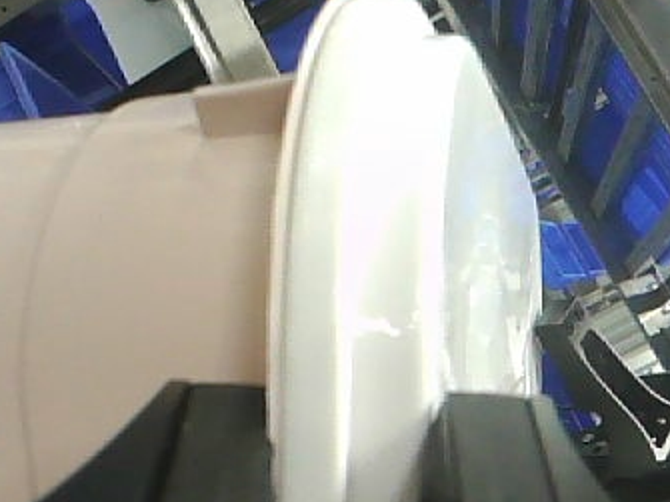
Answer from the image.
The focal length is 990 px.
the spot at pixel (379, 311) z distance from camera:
103 millimetres
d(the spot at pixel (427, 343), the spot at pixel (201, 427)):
25 millimetres
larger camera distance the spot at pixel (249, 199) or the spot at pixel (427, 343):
the spot at pixel (249, 199)
